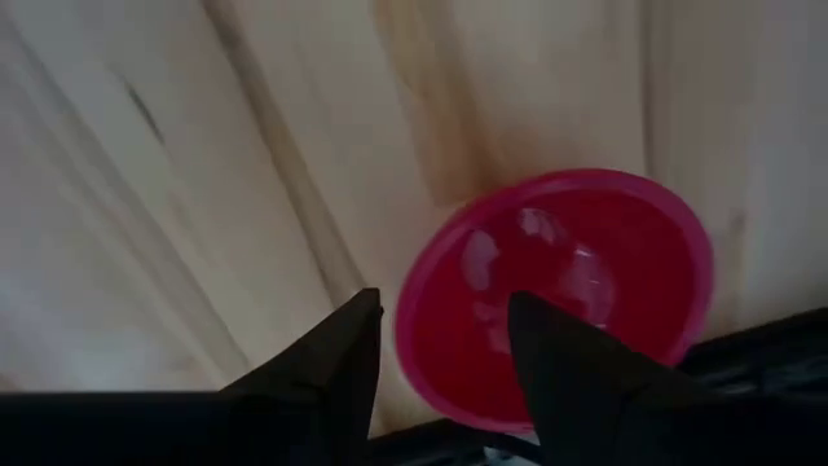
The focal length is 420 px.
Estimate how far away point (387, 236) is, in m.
0.191
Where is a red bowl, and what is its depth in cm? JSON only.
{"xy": [637, 258], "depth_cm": 16.5}
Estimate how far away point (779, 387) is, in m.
0.225
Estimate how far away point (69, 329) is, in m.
0.206
